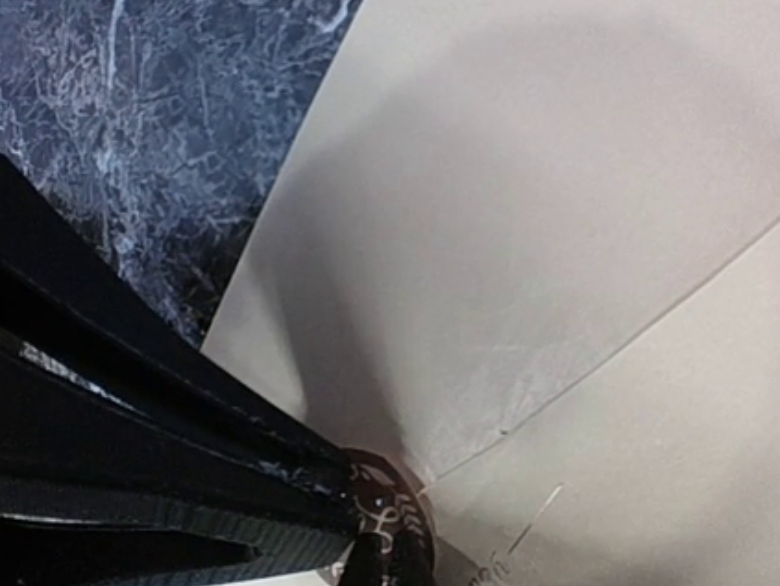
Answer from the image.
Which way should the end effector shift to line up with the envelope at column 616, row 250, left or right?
right
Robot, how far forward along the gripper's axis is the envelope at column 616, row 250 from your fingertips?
around 1.2 cm
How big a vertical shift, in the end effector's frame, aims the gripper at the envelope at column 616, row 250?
up by 5.0 cm
